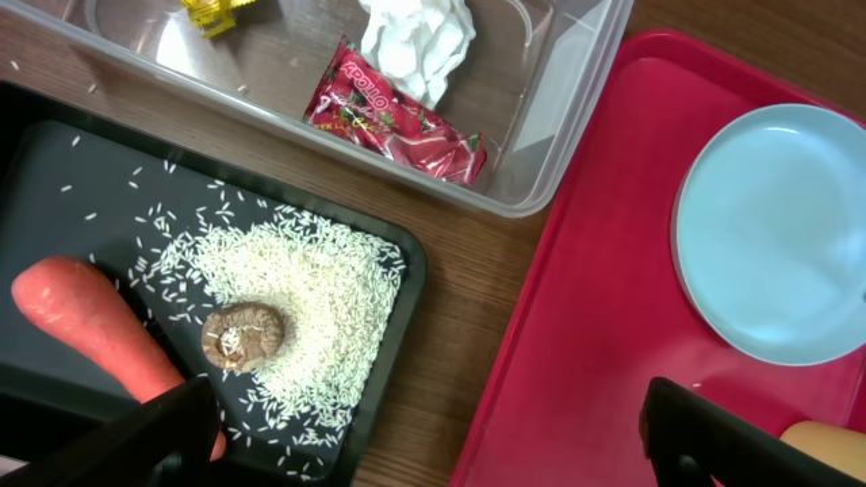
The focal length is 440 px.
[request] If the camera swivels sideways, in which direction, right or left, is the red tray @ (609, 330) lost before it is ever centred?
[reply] left
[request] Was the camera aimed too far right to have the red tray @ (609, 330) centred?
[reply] no
